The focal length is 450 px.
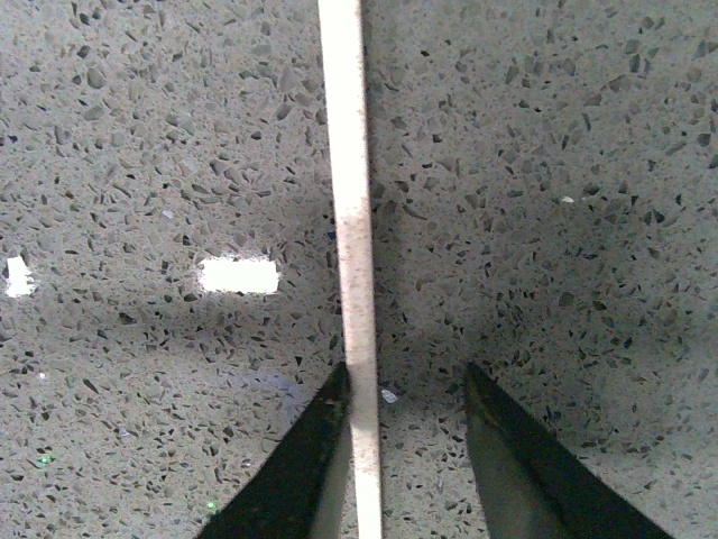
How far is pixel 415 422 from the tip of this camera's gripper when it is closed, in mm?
15

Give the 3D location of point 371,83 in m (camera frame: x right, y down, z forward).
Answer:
(0.002, -0.036, 0.083)

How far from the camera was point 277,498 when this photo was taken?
0.061 metres

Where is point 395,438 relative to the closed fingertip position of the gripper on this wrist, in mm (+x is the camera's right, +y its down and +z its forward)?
(1, 17, 8)

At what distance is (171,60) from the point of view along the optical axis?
0.276ft

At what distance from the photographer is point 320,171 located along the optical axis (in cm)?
8.9

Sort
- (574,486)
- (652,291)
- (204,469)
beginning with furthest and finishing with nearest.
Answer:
1. (204,469)
2. (652,291)
3. (574,486)

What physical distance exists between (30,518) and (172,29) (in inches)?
5.26

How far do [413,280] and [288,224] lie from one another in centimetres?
2.9

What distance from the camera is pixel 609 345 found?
9.7cm

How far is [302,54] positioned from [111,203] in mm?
51

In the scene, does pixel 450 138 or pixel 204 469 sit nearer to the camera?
pixel 450 138

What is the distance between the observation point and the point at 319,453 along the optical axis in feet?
0.231

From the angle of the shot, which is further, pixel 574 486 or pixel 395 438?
pixel 395 438

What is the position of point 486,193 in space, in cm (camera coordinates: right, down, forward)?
(2.5, -1.6, 8.8)

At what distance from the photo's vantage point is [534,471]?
0.227 feet

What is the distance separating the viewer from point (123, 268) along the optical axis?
0.323 feet

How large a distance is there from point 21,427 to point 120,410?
0.028 m

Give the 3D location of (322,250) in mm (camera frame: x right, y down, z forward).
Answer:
(-8, -5, 94)

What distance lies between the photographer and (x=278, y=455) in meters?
0.069

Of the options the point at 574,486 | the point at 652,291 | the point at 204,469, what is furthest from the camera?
the point at 204,469

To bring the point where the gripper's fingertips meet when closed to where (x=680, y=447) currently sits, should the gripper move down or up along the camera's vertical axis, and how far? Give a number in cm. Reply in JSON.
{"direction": "down", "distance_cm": 1.8}

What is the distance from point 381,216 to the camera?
0.091m

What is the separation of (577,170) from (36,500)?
15.8 centimetres

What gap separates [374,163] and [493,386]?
0.052 m

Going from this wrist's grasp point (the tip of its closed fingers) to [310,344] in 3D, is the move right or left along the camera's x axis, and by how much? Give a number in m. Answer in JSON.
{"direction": "left", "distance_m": 0.019}

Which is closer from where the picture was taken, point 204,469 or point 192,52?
point 192,52
